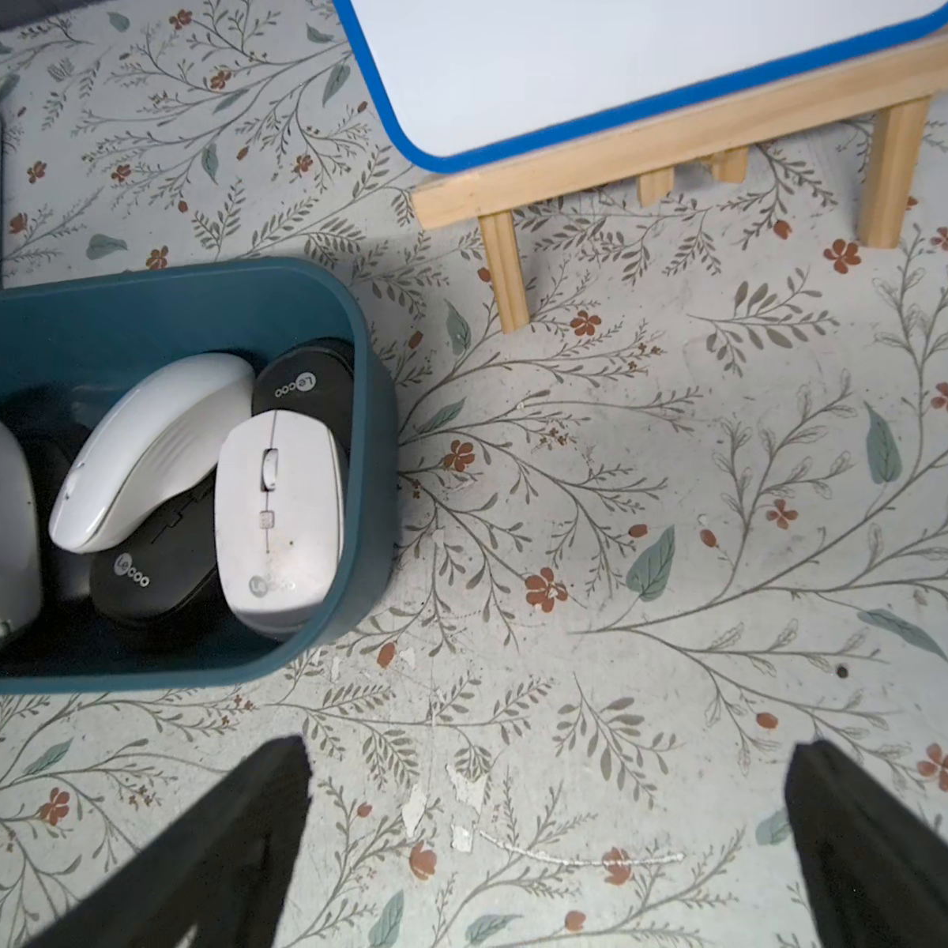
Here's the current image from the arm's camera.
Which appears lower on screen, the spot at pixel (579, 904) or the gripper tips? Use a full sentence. In the picture, the spot at pixel (579, 904) appears lower than the gripper tips.
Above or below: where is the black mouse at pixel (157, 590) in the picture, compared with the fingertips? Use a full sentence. The black mouse at pixel (157, 590) appears above the fingertips in the picture.
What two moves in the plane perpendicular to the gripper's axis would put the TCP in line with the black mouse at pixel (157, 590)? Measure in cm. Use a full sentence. Aligning the claw with the black mouse at pixel (157, 590) in the gripper frame takes 17 centimeters to the left and 6 centimeters down.
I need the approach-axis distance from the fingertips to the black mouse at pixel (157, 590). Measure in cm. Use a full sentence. The approach-axis offset between the TCP and the black mouse at pixel (157, 590) is 12 centimeters.
